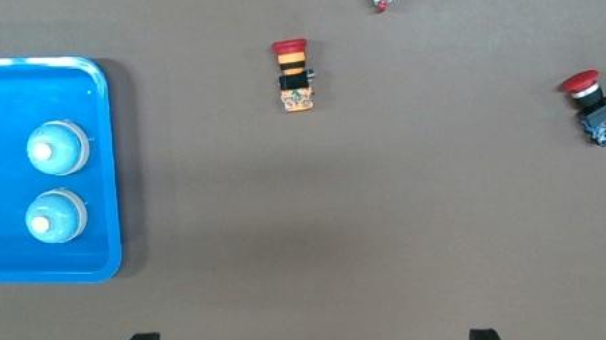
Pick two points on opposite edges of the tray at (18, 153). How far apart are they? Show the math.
Physical size ≈ 26.3 cm
Opposite edges: (18, 58), (18, 281)
Apparent size = 281 - 58 = 223 px
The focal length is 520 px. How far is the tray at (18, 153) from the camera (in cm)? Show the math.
Depth = focal length · physical size / apparent size = 520 · 26.3 / 223 = 61.3 cm
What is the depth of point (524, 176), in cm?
59.1
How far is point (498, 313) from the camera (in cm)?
61.5
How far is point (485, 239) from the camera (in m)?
0.604
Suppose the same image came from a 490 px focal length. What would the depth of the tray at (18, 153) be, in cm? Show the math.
Depth = focal length · physical size / apparent size = 490 · 26.3 / 223 = 57.8 cm
